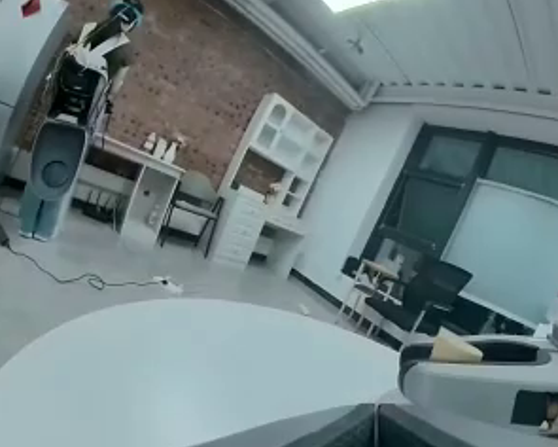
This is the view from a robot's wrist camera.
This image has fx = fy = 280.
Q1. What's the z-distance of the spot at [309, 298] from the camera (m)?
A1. ~3.15 m.

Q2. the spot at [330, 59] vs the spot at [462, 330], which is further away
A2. The spot at [330, 59].

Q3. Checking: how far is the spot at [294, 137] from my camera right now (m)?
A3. ~3.60 m.

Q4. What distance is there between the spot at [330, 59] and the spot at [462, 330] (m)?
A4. ~3.80 m.

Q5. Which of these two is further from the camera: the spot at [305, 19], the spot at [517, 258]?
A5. The spot at [305, 19].

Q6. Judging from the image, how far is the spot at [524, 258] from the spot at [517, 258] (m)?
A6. ~0.08 m.

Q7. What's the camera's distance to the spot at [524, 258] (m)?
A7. ~2.02 m.

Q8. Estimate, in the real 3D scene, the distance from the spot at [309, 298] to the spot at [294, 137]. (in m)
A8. ~1.96 m.

